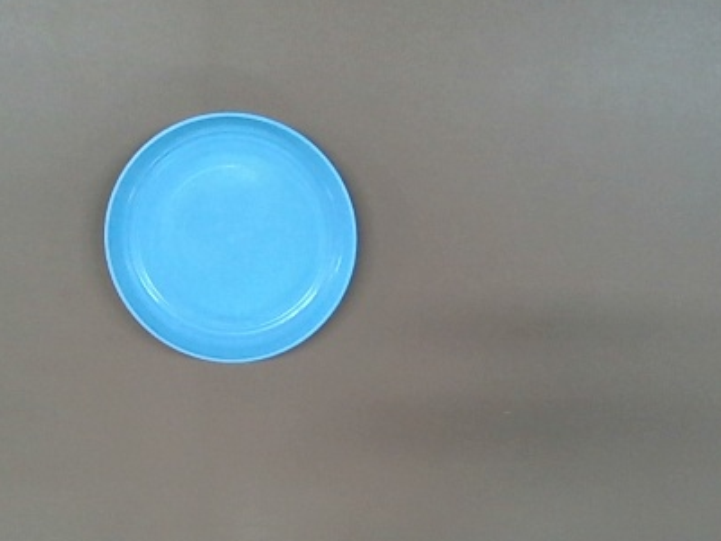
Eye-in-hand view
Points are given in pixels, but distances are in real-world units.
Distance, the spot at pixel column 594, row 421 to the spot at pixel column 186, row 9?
48.5 cm

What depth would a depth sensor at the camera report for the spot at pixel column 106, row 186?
54.8 cm

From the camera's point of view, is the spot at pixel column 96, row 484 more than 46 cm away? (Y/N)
Y

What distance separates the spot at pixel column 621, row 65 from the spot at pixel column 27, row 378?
54.9 cm

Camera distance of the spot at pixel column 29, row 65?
52.5 cm

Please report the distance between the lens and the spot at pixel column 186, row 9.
53.3 cm

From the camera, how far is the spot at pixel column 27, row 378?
56.7 cm

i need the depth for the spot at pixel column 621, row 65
58.0 cm

